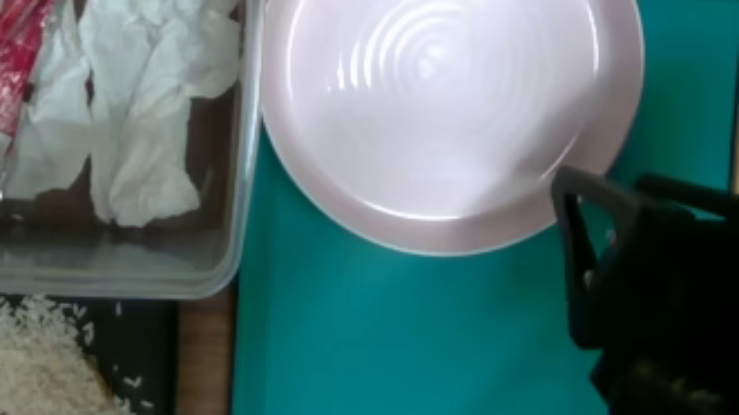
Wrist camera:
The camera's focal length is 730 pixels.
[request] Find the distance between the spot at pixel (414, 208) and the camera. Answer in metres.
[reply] I'd say 0.381 metres.
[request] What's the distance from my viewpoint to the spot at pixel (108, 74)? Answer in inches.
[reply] I'd estimate 13.4 inches.
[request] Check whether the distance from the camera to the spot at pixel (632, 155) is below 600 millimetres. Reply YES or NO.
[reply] YES
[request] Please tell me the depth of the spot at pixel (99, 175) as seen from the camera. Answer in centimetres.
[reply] I'd estimate 35.0 centimetres.
